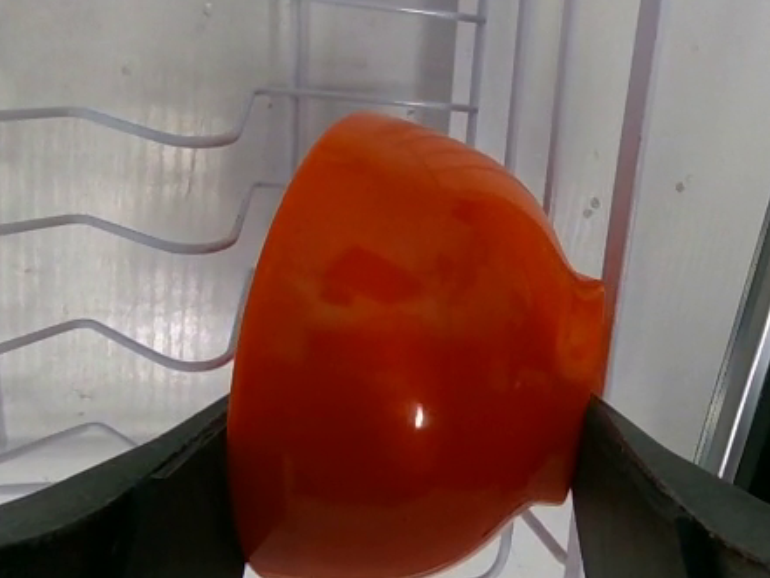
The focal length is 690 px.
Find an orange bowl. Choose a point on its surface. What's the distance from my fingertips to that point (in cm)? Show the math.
Where the fingertips would meet: pixel (420, 405), depth ≈ 14.9 cm
Orange bowl: pixel (421, 350), depth ≈ 11.4 cm
Forward = object depth - fingertip depth = 11.4 - 14.9 = -3.5 cm
Right of the fingertips ≈ 0.2 cm
Down from the fingertips ≈ -1.3 cm
Straight-line distance = √(forward² + right² + down²) = √((-3.5)² + 0.2² + (-1.3)²) = 3.7 cm
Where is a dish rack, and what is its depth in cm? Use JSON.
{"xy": [110, 100], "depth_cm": 23.1}
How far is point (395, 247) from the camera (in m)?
0.117
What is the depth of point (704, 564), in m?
0.070
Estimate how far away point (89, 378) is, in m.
0.256
